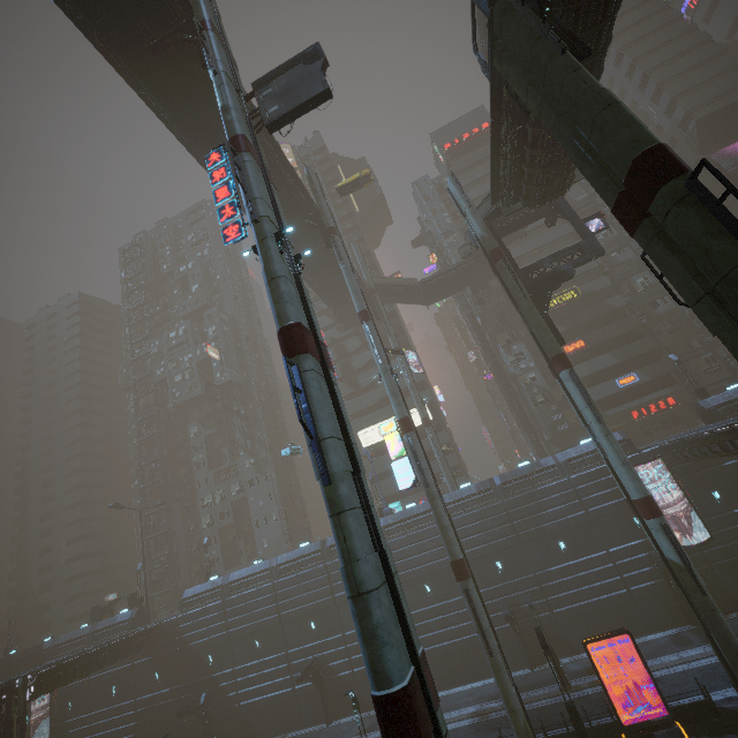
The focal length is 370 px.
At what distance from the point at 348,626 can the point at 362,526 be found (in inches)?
1258

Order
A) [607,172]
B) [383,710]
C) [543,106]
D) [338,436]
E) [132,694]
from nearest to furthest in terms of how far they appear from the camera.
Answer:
[383,710]
[338,436]
[607,172]
[543,106]
[132,694]

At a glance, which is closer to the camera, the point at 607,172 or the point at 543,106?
the point at 607,172

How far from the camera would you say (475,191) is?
54.8 metres

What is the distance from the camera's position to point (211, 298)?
71188mm

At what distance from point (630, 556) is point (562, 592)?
19.8 ft

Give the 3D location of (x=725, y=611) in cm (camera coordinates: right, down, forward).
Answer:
(2590, 1762, 2678)

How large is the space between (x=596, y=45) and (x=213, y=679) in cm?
5451

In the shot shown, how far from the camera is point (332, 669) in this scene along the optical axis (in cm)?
3316

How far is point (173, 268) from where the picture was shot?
74.9 m

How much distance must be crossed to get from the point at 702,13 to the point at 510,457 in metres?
90.4

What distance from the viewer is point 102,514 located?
6831cm

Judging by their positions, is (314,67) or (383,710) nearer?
(383,710)

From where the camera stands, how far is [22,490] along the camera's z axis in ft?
233

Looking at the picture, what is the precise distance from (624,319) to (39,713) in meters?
79.6

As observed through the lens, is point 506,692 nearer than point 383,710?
No

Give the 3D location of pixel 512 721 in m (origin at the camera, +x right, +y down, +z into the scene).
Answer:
(7.25, 17.78, 18.62)

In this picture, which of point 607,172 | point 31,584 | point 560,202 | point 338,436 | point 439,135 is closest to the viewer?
point 338,436

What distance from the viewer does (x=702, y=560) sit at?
91.2ft

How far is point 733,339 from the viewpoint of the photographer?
28.9ft

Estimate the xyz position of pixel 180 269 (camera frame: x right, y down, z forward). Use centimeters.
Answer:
(-3791, -2005, 7419)

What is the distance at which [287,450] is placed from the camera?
3944 centimetres

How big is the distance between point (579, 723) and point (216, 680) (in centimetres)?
3348
